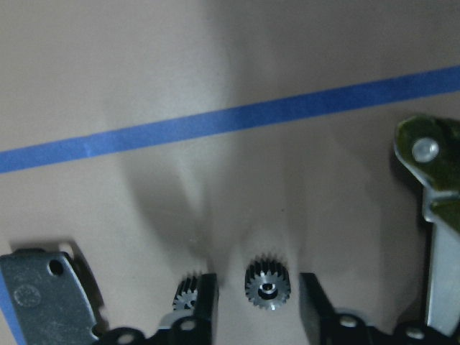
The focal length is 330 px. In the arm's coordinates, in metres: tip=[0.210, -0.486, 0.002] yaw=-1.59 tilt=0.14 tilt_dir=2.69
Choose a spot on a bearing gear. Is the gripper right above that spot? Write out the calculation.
Bearing gear: at (267, 285)
Spot straight below the gripper: (257, 293)
Error right in the image ≈ 0.005 m
Error up in the image ≈ 0.003 m
Image right, in the arm's axes = (cos(yaw), sin(yaw)) = (cos(-1.59), sin(-1.59)) = (-0.019, -1.000)
Image up, in the arm's axes = (-sin(yaw), cos(yaw)) = (1.000, -0.019)
Move = error right × image right + error up × image up = 0.005 × (-0.019, -1.000) + 0.003 × (1.000, -0.019) = (0.003, -0.005) m
Target = tip + move = (0.210, -0.486) + (0.003, -0.005) = (0.213, -0.491) m
Distance to move = √(0.003² + (-0.005)²) = 0.006 m
Lined up (within 0.02 m)? 0.006 < 0.02, so yes
